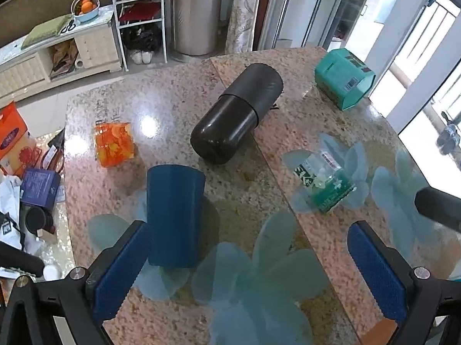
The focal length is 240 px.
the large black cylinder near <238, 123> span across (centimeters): 7.0
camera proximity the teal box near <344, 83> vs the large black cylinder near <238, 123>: large black cylinder
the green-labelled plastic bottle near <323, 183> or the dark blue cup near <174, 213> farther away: green-labelled plastic bottle
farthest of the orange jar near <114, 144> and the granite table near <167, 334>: orange jar
